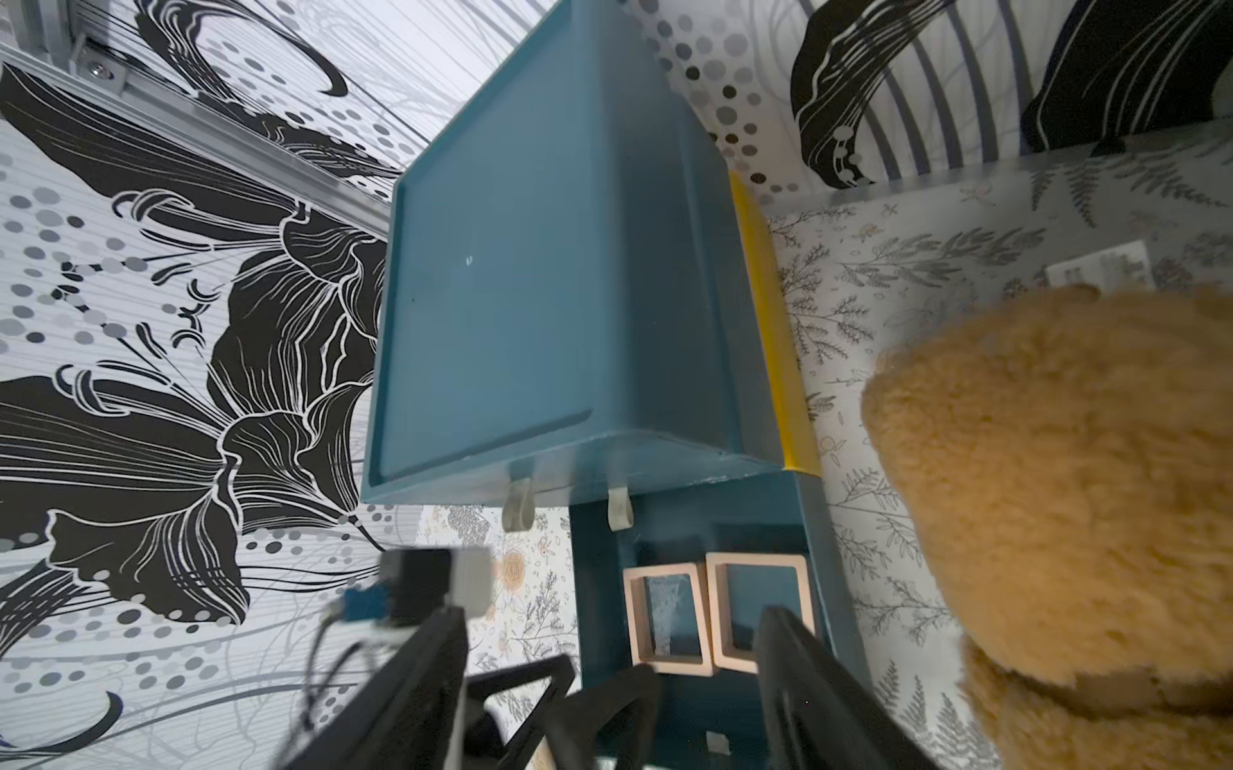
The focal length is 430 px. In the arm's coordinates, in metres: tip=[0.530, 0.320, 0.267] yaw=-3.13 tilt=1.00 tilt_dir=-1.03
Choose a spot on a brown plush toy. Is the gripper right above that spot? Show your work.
Brown plush toy: at (1050, 423)
Going straight down, the gripper lands at: (841, 584)
Error right in the picture: about 0.092 m
Error up in the picture: about 0.051 m
Picture right, in the arm's axes = (cos(yaw), sin(yaw)) = (cos(-3.13), sin(-3.13)) = (-1.000, -0.012)
Picture up, in the arm's axes = (-sin(yaw), cos(yaw)) = (0.012, -1.000)
Move = error right * picture right + error up * picture up = 0.092 * (-1.000, -0.012) + 0.051 * (0.012, -1.000) = (-0.091, -0.052) m
New position = tip + move = (0.530, 0.320) + (-0.091, -0.052) = (0.439, 0.268) m
Distance to move = sqrt((-0.091)^2 + (-0.052)^2) = 0.105 m
Lined up (within 0.02 m)? 0.105 >= 0.02, so no
